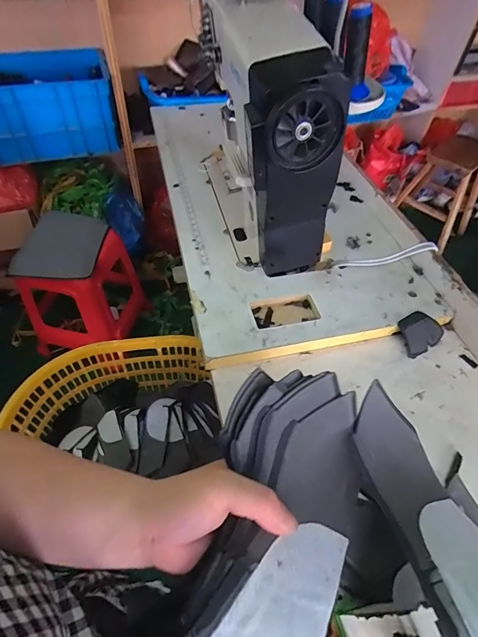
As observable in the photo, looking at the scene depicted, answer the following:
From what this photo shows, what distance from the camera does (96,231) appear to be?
146.4 cm

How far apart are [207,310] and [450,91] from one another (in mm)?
1887

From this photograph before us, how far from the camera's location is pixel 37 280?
126.3 cm

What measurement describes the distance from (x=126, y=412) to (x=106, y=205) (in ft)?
4.130

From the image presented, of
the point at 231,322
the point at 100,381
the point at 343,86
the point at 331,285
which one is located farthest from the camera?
the point at 100,381

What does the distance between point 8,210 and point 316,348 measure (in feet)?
5.244

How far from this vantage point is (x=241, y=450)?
0.839 ft

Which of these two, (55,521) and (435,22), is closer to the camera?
(55,521)

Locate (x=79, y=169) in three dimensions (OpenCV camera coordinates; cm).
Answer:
(-81.4, -75.9, 178.4)

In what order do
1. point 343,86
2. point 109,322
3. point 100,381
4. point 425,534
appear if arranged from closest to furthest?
1. point 425,534
2. point 343,86
3. point 100,381
4. point 109,322

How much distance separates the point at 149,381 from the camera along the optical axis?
3.463 ft

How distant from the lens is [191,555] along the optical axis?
0.252 m

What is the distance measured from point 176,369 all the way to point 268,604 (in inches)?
32.94

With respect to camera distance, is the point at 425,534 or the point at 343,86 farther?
the point at 343,86

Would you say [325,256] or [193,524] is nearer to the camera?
[193,524]

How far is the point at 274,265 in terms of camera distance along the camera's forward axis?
2.648 ft

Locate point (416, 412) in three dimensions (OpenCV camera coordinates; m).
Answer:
(0.320, 0.170, 0.656)

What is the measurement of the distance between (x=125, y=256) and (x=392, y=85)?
1.439 metres

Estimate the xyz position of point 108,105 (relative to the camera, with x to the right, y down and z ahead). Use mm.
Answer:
(-536, -875, 1442)

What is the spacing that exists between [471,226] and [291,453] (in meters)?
2.436

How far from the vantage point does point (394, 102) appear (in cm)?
168.3

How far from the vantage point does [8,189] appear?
1567 mm

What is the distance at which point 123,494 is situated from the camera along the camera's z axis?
26.6 centimetres
